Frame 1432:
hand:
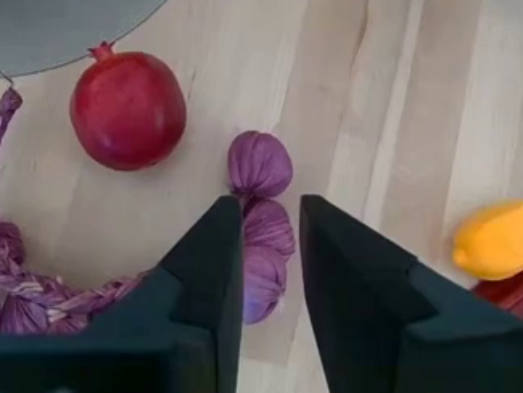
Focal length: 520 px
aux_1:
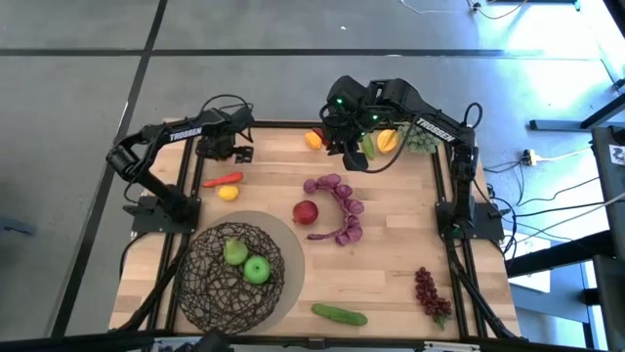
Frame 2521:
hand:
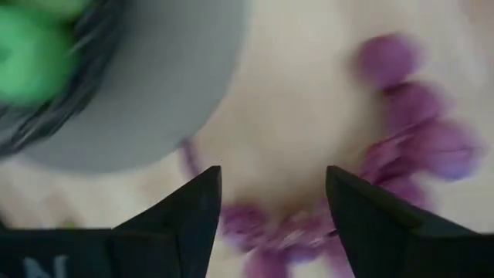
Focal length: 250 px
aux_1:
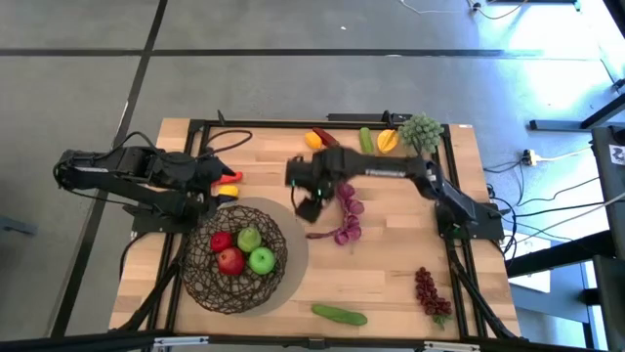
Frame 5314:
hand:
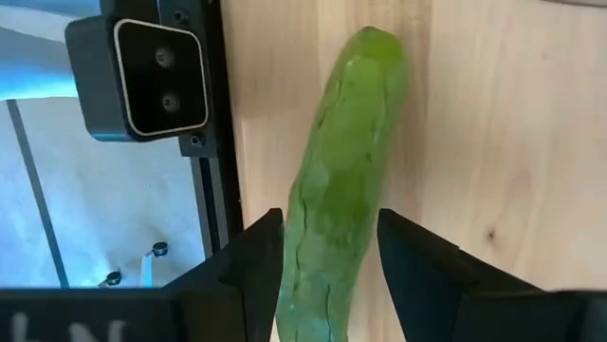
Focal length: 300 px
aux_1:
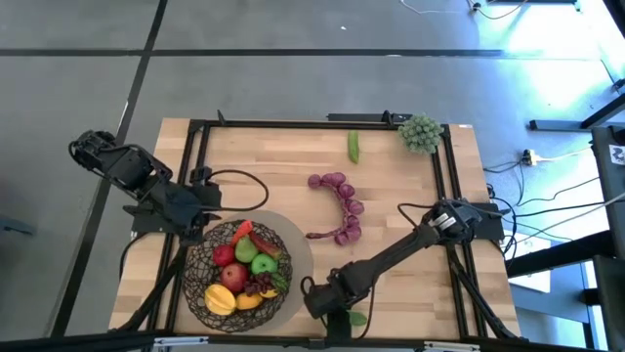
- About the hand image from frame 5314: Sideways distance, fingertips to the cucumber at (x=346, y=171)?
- 4 mm right
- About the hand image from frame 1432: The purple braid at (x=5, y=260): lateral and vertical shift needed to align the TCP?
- 152 mm left / 137 mm down
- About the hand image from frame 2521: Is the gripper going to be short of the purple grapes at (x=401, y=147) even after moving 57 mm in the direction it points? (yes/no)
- yes
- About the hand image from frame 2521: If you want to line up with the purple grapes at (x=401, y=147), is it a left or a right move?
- right
